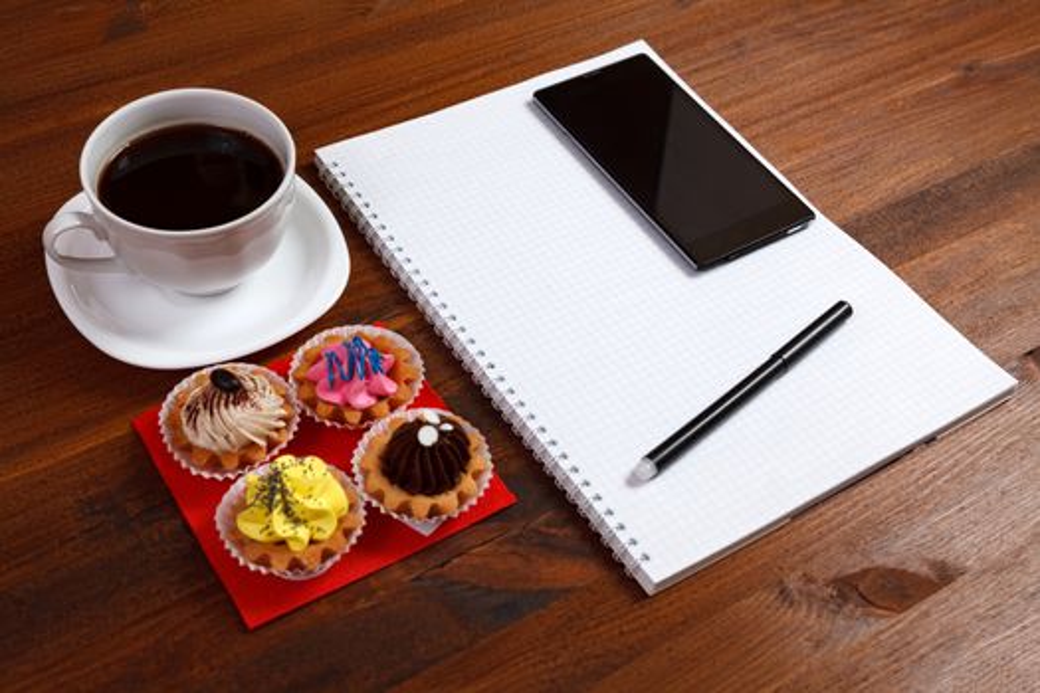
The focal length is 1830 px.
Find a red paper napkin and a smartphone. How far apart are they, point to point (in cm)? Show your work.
Red paper napkin: at (351, 565), depth ≈ 82.6 cm
Smartphone: at (674, 161), depth ≈ 98.3 cm
Offset across the image ≈ 25.5 cm
Depth offset = 98.3 - 82.6 = 15.7 cm
Straight-line distance = √(offset across the image² + depth offset²) = √(25.5² + 15.7²) = 29.9 cm
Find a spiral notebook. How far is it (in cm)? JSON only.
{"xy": [650, 333], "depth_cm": 91.8}
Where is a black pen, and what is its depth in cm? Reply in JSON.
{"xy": [741, 393], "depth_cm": 89.0}
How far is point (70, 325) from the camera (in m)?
0.892
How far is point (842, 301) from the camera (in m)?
0.932
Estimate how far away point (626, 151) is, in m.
0.988
